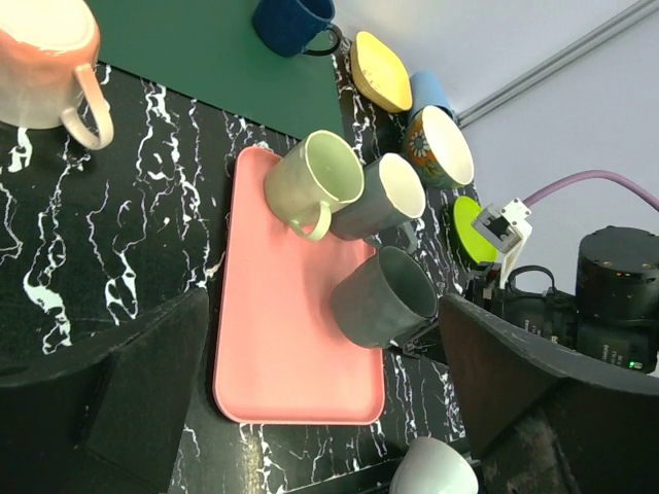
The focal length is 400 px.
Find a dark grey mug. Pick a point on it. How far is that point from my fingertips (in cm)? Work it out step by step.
Where the fingertips would meet: at (325, 303), depth ≈ 14.9 cm
Dark grey mug: at (385, 301), depth ≈ 39.6 cm
Forward = object depth - fingertip depth = 39.6 - 14.9 = 24.7 cm
Right of the fingertips ≈ 5.6 cm
Down from the fingertips ≈ 3.0 cm
Total distance = √(forward² + right² + down²) = √(24.7² + 5.6² + 3.0²) = 25.5 cm
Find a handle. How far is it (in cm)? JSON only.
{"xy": [83, 72], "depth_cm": 29.6}
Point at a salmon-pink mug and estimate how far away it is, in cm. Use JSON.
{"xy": [48, 38], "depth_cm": 27.5}
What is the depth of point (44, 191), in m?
0.32
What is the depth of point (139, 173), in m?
0.38
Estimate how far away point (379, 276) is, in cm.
39.6
